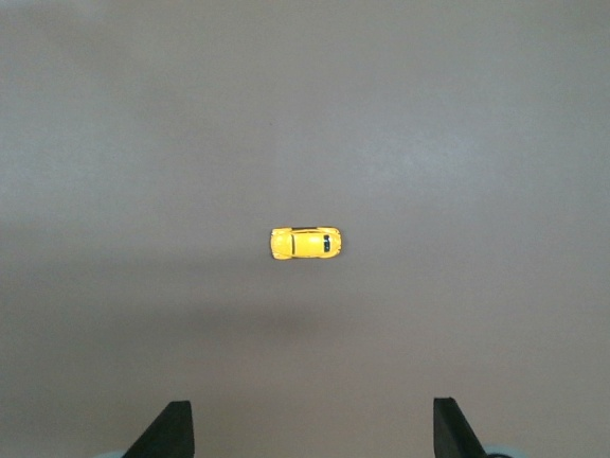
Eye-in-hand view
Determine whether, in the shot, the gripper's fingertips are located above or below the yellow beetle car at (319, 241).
Below.
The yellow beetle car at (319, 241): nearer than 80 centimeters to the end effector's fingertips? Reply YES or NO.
YES.
